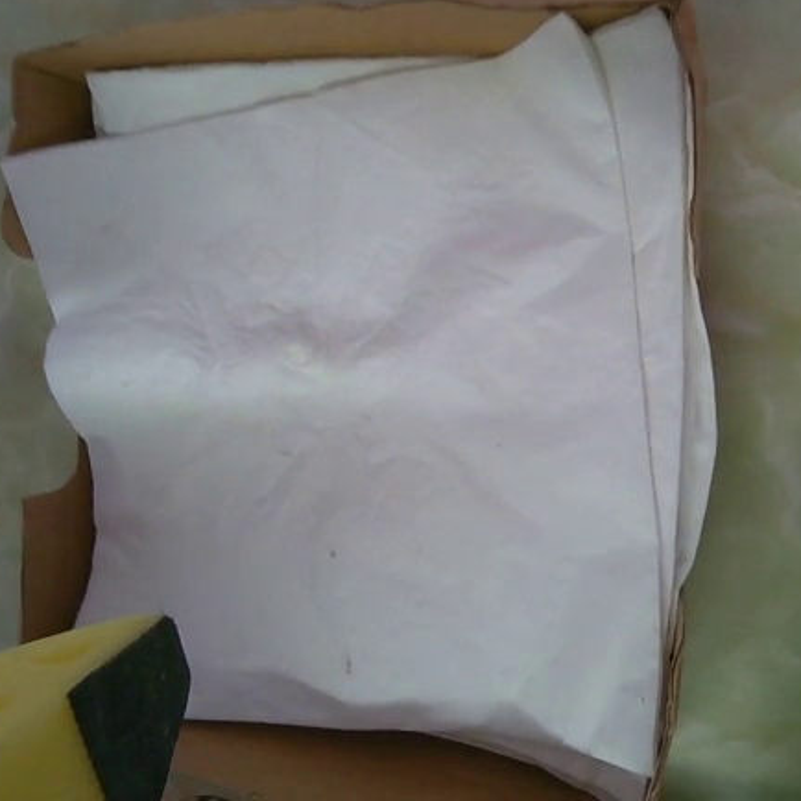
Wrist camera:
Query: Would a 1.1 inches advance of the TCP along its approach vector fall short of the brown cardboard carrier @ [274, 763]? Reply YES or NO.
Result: YES
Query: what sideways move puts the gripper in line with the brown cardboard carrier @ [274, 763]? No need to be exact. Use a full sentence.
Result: To line the gripper up with the brown cardboard carrier @ [274, 763], it needs to move 3 inches to the left.
